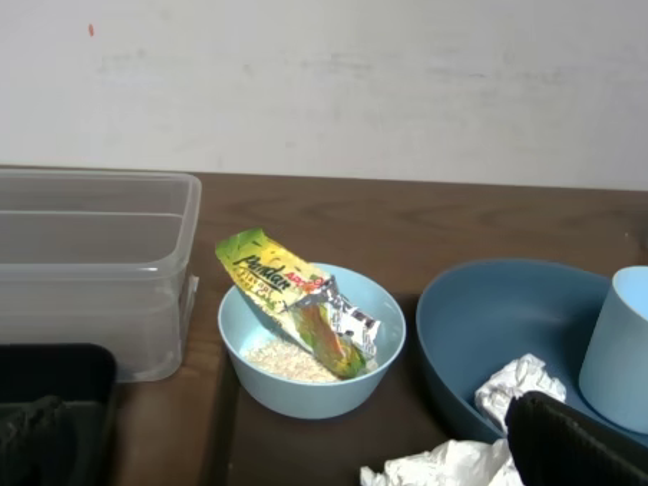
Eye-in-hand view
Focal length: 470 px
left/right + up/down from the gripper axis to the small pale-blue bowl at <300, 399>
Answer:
right 0.007 meters and down 0.117 meters
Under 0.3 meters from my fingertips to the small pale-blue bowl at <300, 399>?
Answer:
yes
